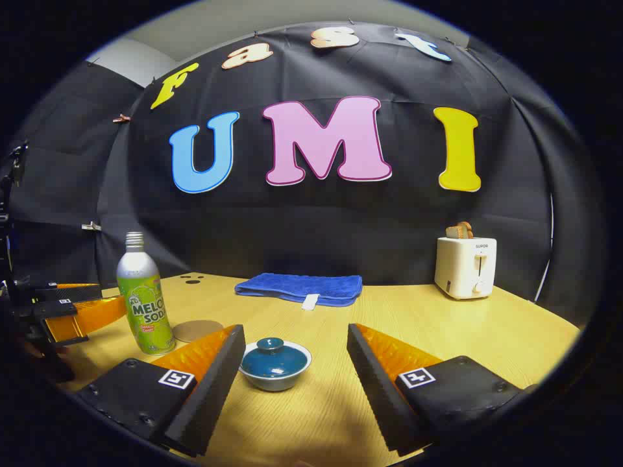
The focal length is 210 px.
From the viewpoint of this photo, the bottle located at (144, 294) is 18.3 cm away.
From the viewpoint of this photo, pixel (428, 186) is 54.5 cm away.
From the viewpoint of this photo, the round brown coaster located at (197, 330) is 30.9 cm away.
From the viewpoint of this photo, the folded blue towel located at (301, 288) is 59.9 cm away.
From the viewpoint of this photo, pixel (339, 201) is 63.0 cm away.
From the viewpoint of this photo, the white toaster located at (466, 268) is 38.0 cm away.
